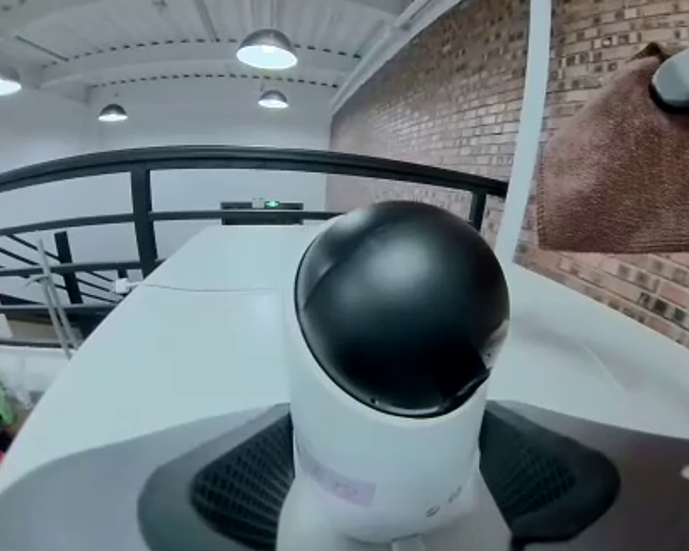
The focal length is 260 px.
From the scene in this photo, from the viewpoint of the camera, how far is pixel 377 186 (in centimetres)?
288.0

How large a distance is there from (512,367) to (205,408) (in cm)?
20.7

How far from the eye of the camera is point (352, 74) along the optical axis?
3.298 m

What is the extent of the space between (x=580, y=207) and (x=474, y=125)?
1.623m

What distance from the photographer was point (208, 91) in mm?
4450

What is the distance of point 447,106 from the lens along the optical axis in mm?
1536

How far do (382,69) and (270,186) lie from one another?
364.6 cm

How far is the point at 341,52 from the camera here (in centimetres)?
336.3

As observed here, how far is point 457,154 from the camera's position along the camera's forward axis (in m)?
1.487

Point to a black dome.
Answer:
(398, 309)

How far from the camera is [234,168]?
2.815 ft

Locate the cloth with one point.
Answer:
(652, 164)

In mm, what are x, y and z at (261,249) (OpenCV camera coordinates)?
(-143, -44, 442)

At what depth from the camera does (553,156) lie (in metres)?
0.111

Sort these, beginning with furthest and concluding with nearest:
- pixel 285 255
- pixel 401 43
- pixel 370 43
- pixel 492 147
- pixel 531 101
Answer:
1. pixel 370 43
2. pixel 401 43
3. pixel 492 147
4. pixel 531 101
5. pixel 285 255

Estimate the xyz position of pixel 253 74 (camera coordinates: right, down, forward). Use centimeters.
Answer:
(-196.5, -401.2, 439.5)

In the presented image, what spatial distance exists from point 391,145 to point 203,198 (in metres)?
4.488

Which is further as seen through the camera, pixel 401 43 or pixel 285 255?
pixel 401 43

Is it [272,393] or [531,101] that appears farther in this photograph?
[531,101]
